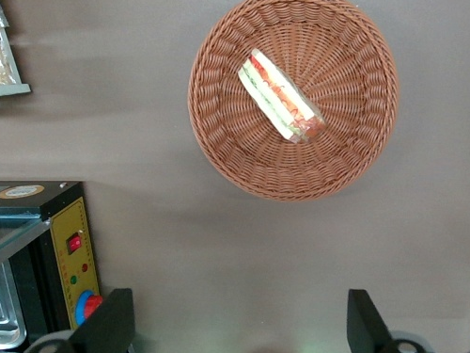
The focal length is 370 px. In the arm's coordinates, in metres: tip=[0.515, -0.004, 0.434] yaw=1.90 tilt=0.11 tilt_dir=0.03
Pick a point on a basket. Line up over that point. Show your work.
Basket: at (325, 43)
Where the gripper would land: (269, 138)
Gap right in the image ≈ 0.082 m
Gap up in the image ≈ 0.139 m
Image right, in the arm's axes = (cos(yaw), sin(yaw)) = (cos(1.90), sin(1.90)) = (-0.323, 0.946)
Image up, in the arm's axes = (-sin(yaw), cos(yaw)) = (-0.946, -0.323)
Move = gap right · image right + gap up · image up = 0.082 · (-0.323, 0.946) + 0.139 · (-0.946, -0.323) = (-0.158, 0.033) m
Target = tip + move = (0.515, -0.004) + (-0.158, 0.033) = (0.357, 0.029) m
Length of the move = √((-0.158)² + 0.033²) = 0.161 m
Lined up to begin with (within 0.02 m)? 0.161 ≥ 0.02, so no
